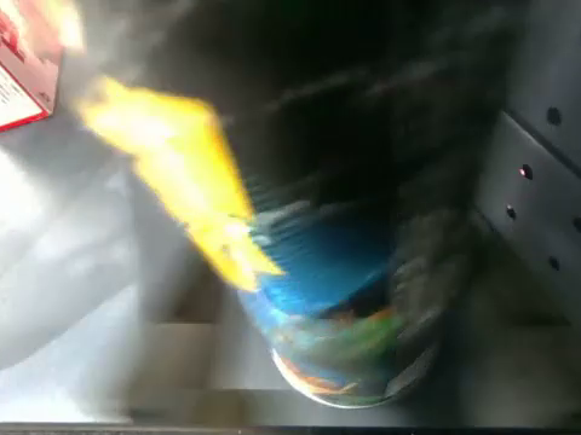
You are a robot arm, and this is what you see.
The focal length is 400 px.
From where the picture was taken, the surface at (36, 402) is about 18cm away.
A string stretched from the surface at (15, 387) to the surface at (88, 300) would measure 5cm.
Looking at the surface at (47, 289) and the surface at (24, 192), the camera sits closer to the surface at (47, 289).
